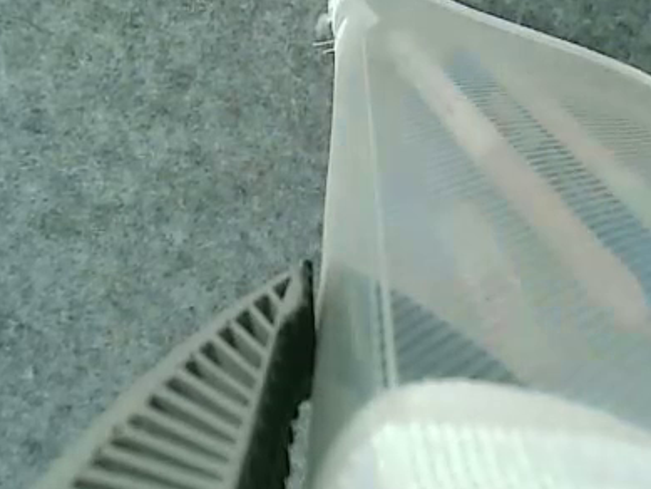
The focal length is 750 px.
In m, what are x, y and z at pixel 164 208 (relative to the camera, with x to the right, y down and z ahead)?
(-0.053, -0.012, 0.260)

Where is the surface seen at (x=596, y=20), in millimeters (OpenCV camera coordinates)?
(103, -85, 275)

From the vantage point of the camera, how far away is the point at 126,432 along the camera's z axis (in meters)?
0.093

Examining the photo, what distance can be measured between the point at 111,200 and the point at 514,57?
0.485ft

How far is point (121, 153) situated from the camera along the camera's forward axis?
26.0cm

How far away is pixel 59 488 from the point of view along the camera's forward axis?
86 millimetres

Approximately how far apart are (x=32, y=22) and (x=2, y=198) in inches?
2.35

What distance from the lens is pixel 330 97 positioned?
10.49 inches

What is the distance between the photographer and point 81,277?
0.844 feet

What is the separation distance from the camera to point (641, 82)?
27.4 centimetres

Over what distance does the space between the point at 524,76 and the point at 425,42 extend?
3.7 cm

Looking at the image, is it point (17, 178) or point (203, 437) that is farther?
point (17, 178)

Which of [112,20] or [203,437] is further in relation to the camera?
[112,20]

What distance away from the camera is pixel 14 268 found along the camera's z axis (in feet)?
0.842

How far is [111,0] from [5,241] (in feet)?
0.287

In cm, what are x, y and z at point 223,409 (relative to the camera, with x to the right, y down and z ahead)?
(-1.3, 2.1, 9.8)

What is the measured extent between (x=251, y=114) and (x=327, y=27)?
0.136 feet

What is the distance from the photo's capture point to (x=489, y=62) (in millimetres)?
258

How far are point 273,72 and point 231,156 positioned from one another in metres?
0.033

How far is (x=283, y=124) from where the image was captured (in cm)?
26.5
